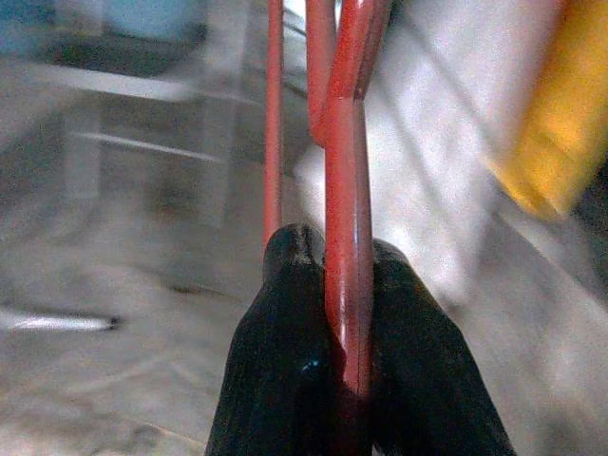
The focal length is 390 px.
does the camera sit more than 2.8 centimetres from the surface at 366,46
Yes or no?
yes
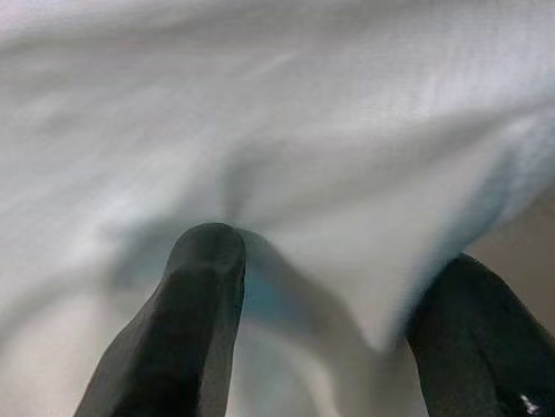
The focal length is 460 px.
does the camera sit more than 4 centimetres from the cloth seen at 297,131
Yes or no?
yes
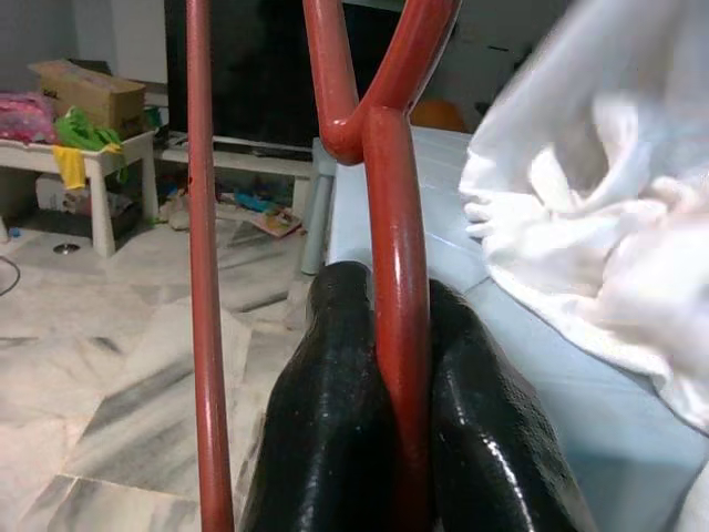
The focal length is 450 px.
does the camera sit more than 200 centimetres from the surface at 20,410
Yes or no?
no
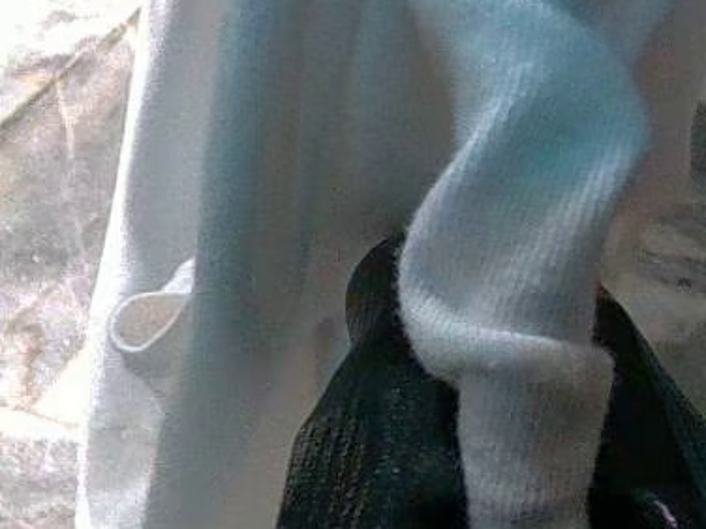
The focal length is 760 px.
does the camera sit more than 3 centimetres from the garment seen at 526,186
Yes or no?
yes
